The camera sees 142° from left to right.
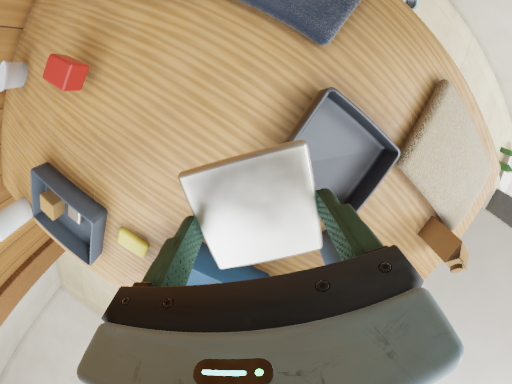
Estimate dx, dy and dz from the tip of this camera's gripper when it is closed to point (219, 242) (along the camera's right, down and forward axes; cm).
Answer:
(-2.9, 2.2, 0.1)

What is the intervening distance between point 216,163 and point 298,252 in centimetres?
9.3

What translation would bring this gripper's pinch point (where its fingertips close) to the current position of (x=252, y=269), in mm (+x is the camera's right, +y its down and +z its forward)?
(-8, 142, 250)

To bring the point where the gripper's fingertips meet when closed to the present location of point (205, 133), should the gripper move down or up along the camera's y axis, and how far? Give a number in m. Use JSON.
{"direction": "up", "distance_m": 0.109}

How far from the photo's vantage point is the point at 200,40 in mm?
251

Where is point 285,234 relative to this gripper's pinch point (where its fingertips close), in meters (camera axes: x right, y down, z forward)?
(0.021, 0.015, -0.002)

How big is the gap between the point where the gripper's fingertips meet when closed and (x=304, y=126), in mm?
160

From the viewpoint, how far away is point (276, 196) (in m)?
0.137

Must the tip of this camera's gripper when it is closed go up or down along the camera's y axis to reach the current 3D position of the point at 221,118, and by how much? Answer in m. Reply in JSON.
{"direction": "up", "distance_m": 0.130}

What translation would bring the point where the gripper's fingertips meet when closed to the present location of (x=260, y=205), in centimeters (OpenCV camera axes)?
(0.2, -0.7, -1.2)

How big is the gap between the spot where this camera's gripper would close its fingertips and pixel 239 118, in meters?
0.199

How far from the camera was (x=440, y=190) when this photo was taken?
0.305m

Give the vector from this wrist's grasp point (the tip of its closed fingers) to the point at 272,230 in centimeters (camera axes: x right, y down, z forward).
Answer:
(1.1, 1.1, -0.4)

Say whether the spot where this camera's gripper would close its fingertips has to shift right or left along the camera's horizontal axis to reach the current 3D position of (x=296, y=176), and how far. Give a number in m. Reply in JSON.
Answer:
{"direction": "right", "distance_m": 0.025}

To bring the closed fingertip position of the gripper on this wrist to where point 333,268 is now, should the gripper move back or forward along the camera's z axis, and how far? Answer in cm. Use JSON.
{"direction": "back", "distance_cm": 9.3}

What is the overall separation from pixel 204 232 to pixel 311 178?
0.086 meters

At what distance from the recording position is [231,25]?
0.794 ft

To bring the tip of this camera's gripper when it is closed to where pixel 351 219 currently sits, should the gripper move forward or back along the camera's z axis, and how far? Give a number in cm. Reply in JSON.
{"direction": "back", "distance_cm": 5.2}

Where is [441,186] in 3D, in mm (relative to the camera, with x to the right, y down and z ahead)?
(380, -11, 301)

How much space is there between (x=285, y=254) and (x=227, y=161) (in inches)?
3.36
